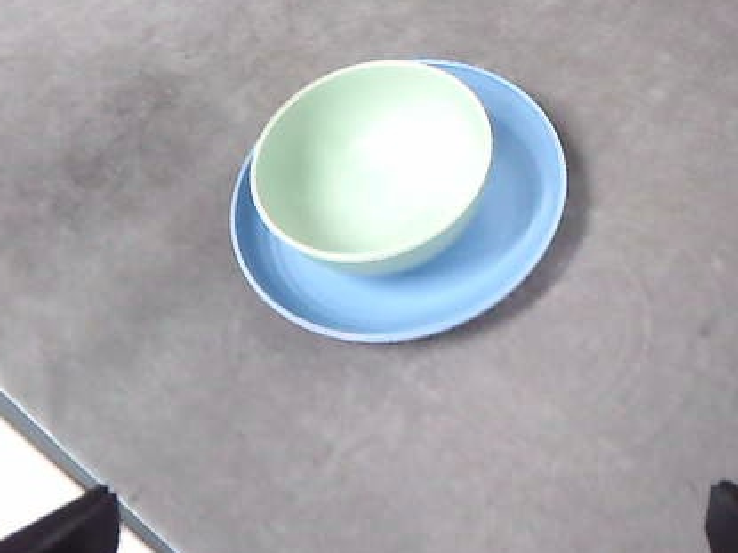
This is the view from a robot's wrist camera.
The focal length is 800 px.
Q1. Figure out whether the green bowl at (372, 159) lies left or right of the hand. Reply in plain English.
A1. The green bowl at (372, 159) is positioned to the gripper's left.

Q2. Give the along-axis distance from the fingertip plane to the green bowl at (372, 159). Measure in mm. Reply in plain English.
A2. In the pointing direction, the distance still to close between the jaws and the green bowl at (372, 159) is 390 mm.

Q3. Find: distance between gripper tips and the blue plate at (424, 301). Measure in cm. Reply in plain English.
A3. Distance from the claw tips to the blue plate at (424, 301) is estimated at 33.0 cm.

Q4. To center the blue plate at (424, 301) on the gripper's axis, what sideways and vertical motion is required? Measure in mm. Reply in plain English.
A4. The alignment correction needed for the blue plate at (424, 301) in the tool frame is 6 mm right and 82 mm down.

